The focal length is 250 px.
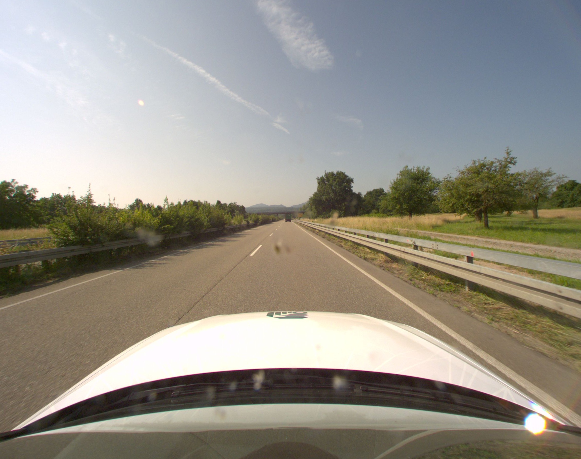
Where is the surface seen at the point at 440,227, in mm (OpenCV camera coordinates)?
(13775, -237, 23353)

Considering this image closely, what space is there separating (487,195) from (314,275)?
15.6 metres

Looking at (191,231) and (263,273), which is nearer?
(263,273)

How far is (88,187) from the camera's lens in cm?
913

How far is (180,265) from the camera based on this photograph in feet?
28.2

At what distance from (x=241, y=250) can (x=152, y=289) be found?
23.0ft

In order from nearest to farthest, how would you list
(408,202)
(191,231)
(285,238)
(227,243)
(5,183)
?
(227,243) < (191,231) < (285,238) < (408,202) < (5,183)

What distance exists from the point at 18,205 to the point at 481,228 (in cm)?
6181

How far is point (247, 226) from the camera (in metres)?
43.7

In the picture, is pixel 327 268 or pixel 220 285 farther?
pixel 327 268

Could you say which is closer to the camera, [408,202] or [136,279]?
[136,279]

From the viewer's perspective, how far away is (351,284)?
19.5 ft

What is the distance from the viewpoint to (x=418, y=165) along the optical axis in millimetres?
32703

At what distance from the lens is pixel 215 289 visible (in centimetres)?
551

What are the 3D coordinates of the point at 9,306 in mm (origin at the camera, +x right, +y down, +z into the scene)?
(-5214, 1404, 4544)

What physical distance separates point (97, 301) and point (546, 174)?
58020 mm

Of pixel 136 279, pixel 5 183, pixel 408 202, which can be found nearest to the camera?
pixel 136 279

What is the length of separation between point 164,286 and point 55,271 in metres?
4.51

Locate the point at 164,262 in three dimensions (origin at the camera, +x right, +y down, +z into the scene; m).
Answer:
(-4.69, 1.22, 9.22)

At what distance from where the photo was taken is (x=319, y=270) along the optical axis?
7.49m

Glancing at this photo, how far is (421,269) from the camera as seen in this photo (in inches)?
264

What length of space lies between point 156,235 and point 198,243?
168 inches

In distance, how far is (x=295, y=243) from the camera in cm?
1563
